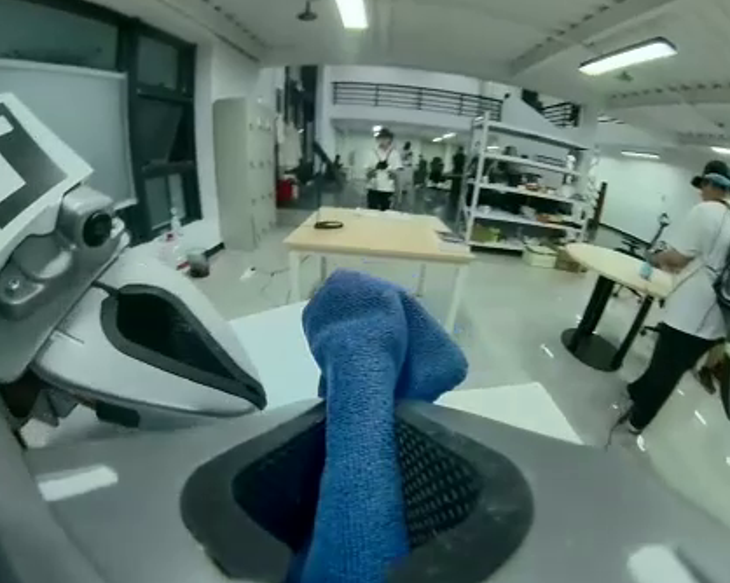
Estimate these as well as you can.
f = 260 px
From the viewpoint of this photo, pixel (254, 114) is 2481 millimeters away.
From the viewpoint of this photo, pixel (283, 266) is 2711 millimeters away.
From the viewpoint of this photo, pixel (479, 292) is 2610 millimeters away.
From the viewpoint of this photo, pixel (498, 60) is 2630 millimeters away.
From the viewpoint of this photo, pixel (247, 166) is 2611 millimeters away.
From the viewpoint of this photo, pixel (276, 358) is 228 millimeters away.
